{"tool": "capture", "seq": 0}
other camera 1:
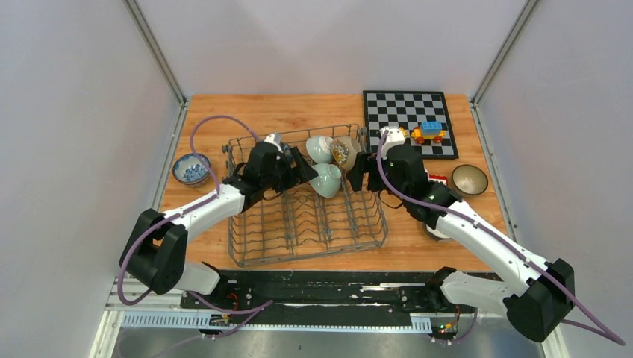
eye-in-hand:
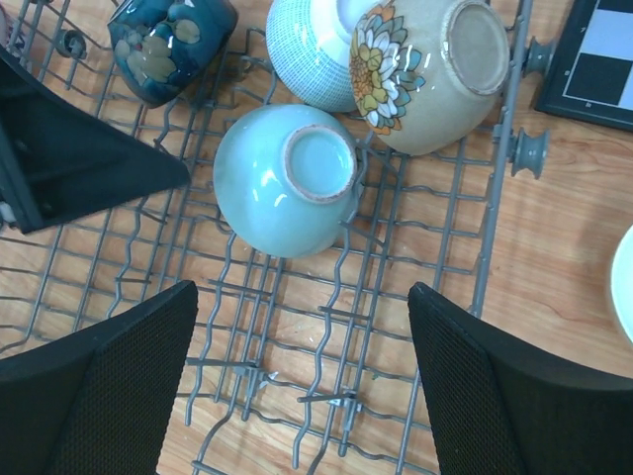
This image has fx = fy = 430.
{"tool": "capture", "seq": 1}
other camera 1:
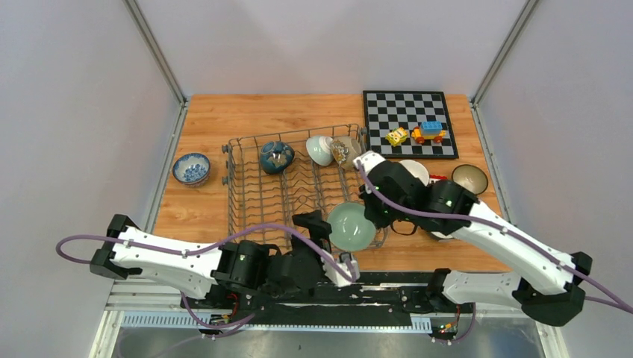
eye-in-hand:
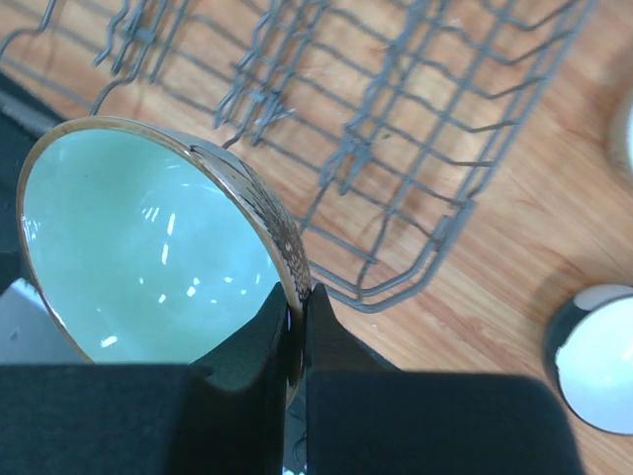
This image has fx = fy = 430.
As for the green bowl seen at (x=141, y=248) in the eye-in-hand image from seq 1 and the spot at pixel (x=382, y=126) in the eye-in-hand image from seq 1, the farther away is the spot at pixel (x=382, y=126) in the eye-in-hand image from seq 1.
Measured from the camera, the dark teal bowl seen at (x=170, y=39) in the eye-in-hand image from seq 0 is 33 centimeters away.
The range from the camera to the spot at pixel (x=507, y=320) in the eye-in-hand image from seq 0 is 31 centimeters.
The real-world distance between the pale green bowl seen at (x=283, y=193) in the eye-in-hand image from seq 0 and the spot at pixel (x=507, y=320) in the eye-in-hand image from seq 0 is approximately 19 centimeters.
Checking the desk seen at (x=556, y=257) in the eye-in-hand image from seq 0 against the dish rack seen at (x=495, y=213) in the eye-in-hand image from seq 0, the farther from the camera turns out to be the desk.
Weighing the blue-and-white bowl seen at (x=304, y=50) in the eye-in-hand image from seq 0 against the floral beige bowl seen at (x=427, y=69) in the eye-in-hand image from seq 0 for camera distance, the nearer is the floral beige bowl.
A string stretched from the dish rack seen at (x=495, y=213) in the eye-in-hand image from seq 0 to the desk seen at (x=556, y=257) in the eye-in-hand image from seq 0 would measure 11 centimeters.
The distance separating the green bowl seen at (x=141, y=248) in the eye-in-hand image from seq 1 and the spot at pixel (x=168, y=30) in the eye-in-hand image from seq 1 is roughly 25 centimeters.
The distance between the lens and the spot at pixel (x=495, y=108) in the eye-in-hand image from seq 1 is 34 centimeters.
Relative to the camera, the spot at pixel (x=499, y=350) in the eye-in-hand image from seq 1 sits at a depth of 38 centimeters.
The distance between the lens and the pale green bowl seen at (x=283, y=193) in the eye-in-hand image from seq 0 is 28 centimeters.
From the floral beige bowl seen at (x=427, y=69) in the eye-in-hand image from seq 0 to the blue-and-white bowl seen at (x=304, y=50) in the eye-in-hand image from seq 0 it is 10 centimeters.
